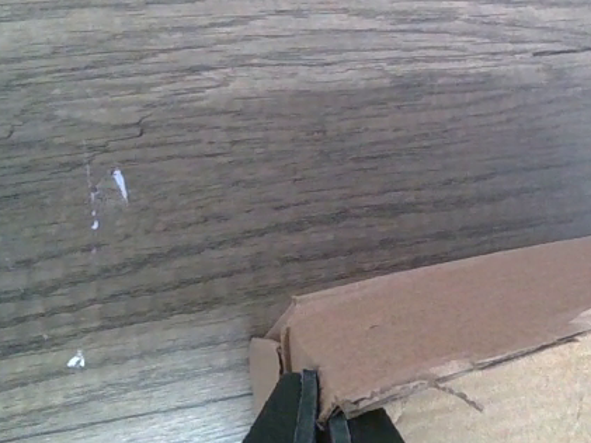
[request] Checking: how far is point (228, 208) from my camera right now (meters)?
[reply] 0.210 meters
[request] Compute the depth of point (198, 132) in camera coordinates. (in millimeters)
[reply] 212 millimeters
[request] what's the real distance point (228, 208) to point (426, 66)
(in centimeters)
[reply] 10.6 centimeters
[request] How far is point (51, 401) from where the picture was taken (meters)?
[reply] 0.190 meters
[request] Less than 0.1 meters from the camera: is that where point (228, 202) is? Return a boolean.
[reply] false
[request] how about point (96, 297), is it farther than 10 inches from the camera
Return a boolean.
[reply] false
